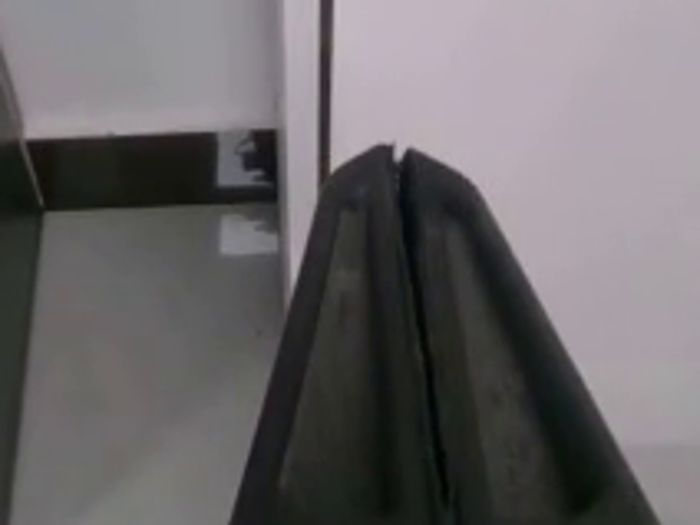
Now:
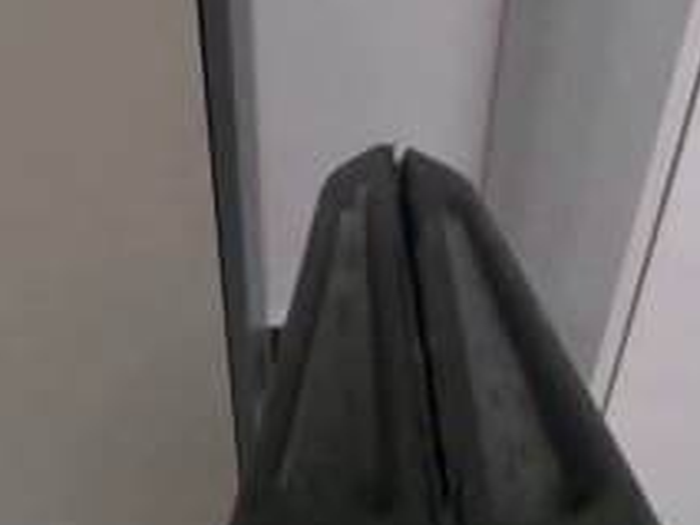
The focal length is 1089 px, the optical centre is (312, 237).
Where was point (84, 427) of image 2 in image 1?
out of view
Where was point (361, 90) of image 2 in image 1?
out of view
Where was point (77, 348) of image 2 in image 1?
out of view
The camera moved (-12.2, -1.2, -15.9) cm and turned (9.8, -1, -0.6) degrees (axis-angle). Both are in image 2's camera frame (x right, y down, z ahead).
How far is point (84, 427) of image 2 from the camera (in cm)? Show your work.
In image 1: out of view, so can't triangulate
Estimated depth ≈ 46.6 cm
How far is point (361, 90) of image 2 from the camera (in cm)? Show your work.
In image 1: out of view, so can't triangulate
Estimated depth ≈ 60.7 cm
